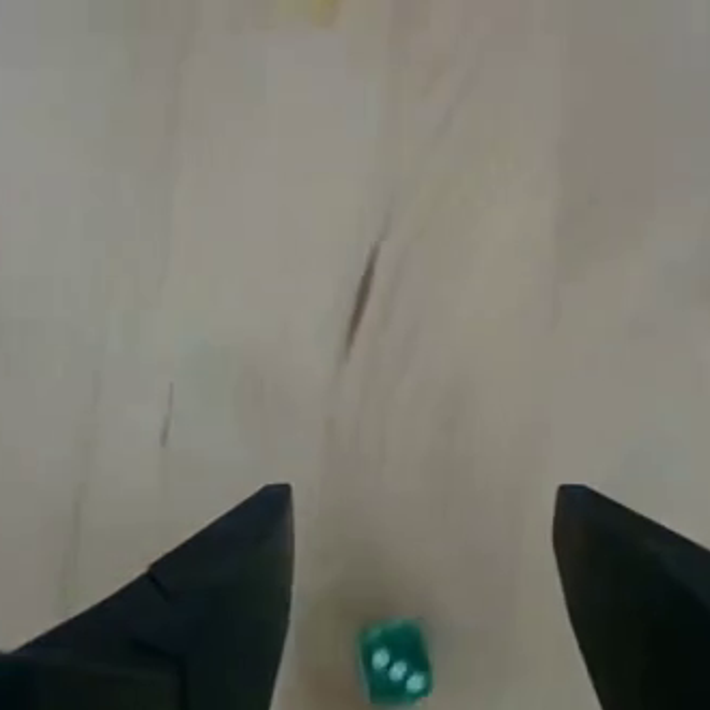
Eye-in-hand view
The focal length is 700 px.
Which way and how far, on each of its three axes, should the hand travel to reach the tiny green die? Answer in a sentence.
The fingertips will meet the tiny green die after a gripper-frame move of 0.1 cm to the left, 5.6 cm down and 3.2 cm forward.

